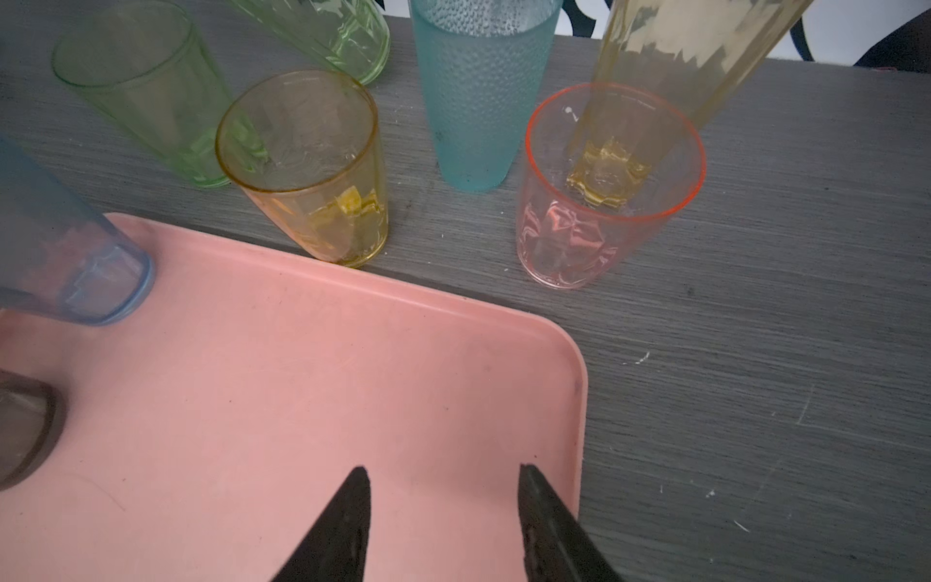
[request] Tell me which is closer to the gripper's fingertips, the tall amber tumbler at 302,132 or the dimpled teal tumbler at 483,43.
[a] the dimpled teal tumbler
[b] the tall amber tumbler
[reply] a
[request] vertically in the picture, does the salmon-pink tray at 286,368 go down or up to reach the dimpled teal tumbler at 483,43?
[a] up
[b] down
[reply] a
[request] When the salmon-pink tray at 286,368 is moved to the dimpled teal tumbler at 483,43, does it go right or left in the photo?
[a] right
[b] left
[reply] a
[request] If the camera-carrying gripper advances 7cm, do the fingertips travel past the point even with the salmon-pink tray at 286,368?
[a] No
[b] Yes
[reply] a
